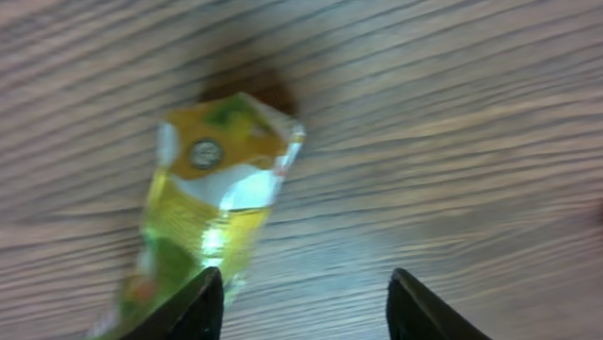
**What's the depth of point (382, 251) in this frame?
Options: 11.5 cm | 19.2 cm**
19.2 cm

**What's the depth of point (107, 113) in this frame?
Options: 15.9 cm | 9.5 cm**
15.9 cm

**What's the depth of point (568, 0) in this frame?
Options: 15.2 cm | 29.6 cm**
15.2 cm

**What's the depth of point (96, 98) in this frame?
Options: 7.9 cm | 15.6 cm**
15.6 cm

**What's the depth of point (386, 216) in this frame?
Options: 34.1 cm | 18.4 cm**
18.4 cm

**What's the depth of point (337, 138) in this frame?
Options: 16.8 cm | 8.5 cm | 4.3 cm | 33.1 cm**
16.8 cm

